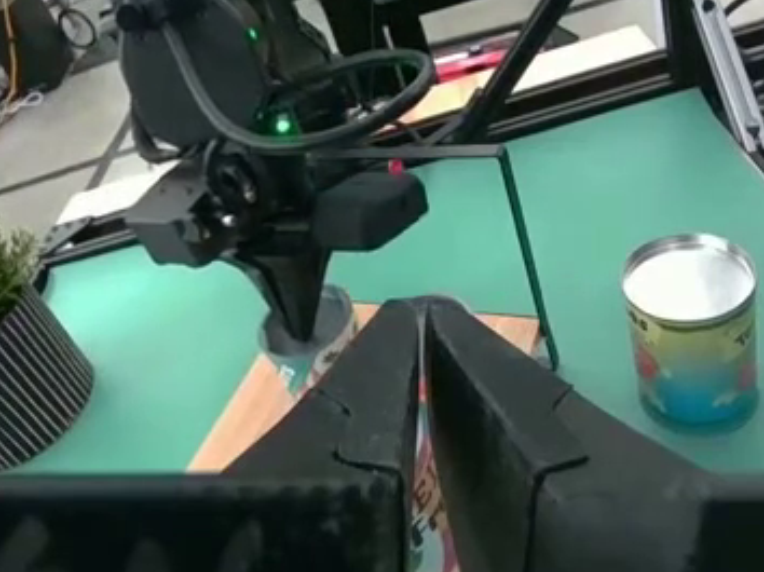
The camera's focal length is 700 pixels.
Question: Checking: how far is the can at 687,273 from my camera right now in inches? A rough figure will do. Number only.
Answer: 15

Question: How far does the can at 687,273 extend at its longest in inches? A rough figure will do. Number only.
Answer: 4

